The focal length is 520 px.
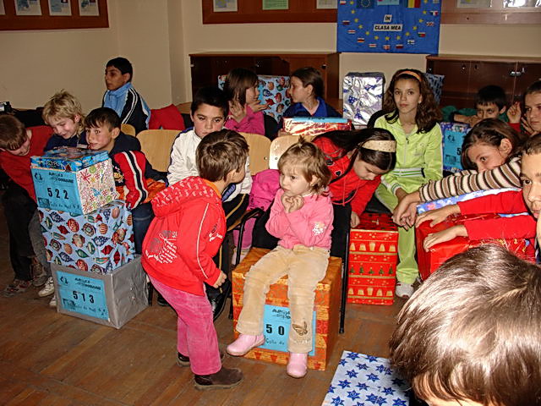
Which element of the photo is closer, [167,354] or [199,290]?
[199,290]

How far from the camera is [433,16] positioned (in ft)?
20.1

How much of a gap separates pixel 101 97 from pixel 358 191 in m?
5.00

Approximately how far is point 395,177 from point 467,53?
364 centimetres

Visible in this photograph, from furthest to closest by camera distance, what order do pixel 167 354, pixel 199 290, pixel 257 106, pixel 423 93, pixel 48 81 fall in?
pixel 48 81, pixel 257 106, pixel 423 93, pixel 167 354, pixel 199 290

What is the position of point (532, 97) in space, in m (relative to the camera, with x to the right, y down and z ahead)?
(1.53, -0.61, 3.03)

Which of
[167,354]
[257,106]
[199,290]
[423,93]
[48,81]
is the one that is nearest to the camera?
[199,290]

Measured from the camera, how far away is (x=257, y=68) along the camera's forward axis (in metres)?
6.82

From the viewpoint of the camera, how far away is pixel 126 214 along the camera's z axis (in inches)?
110

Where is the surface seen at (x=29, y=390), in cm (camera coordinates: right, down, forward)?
(-110, 85, 236)

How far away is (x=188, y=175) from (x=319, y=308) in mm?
1235

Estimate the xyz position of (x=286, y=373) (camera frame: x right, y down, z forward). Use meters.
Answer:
(0.08, 0.80, 2.44)

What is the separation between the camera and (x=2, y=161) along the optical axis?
3.11 metres

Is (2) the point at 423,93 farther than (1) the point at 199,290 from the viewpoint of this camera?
Yes

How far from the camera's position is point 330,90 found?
6629mm

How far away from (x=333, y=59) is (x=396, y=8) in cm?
96

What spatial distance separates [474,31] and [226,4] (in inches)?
129

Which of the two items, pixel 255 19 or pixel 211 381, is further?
pixel 255 19

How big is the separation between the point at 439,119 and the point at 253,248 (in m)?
1.51

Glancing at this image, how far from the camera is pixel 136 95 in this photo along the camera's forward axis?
4.27 metres

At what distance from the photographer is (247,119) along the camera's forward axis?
3879 mm

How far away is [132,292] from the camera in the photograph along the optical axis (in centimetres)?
289

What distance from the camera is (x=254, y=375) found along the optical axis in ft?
7.98
